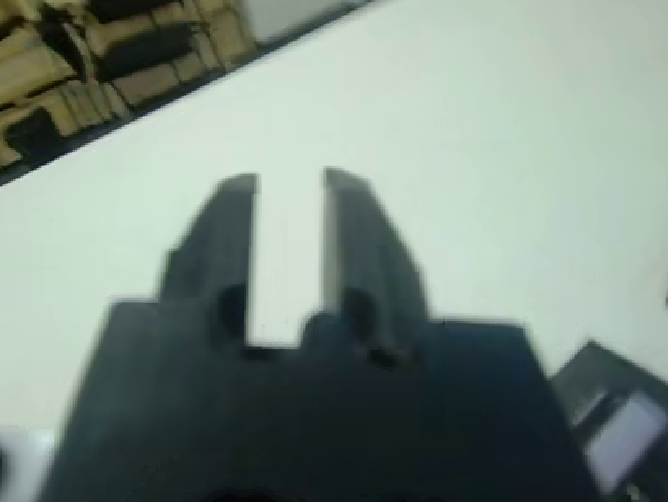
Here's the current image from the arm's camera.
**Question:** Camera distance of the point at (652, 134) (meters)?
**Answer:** I'd say 0.346 meters.

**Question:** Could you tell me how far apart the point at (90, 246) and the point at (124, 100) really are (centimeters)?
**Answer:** They're about 233.9 centimeters apart.

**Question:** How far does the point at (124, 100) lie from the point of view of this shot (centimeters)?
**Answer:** 241.6 centimeters from the camera.

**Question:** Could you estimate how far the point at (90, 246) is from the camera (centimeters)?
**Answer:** The depth is 40.5 centimeters.

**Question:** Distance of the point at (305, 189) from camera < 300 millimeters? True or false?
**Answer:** false

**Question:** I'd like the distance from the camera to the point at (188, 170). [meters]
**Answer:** That's 0.463 meters.

